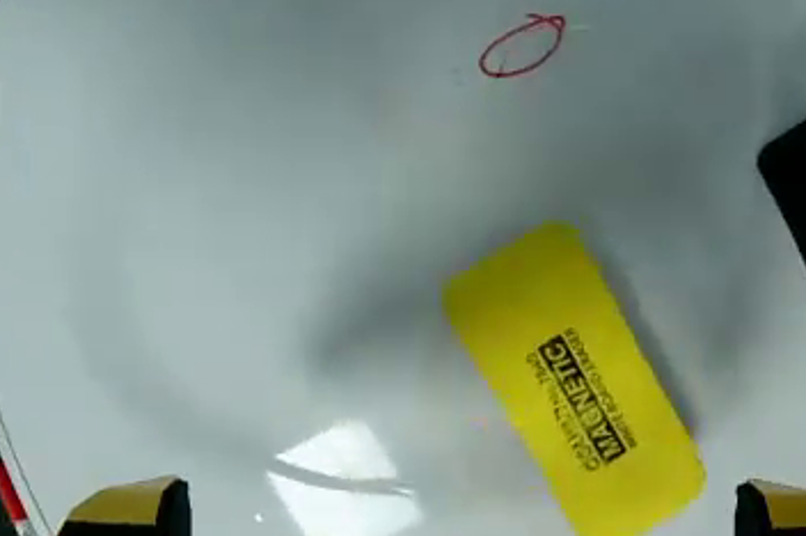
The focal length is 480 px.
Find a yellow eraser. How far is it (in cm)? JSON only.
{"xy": [534, 314], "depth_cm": 14.9}
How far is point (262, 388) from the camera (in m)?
0.174
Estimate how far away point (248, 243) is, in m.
0.177
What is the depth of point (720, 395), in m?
0.171
